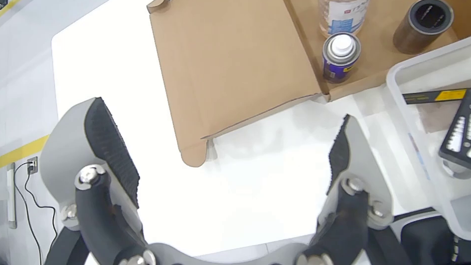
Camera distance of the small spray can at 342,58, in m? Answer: 0.284
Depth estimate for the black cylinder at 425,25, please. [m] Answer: 0.304
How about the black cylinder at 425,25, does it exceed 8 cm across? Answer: Nope
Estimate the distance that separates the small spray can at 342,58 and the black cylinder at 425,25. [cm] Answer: 13.6
